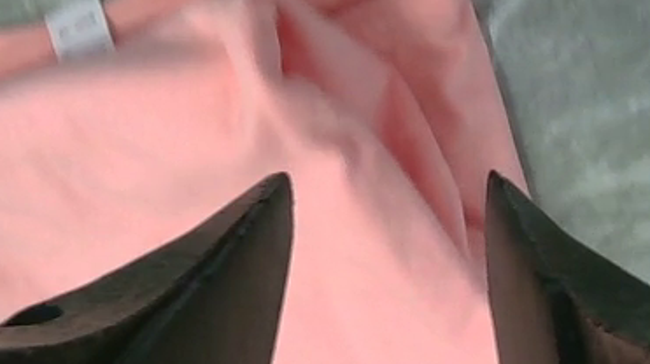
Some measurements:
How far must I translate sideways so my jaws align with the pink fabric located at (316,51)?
Left by 20 millimeters.
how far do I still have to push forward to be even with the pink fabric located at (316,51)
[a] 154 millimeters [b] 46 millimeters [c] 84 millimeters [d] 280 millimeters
[b] 46 millimeters
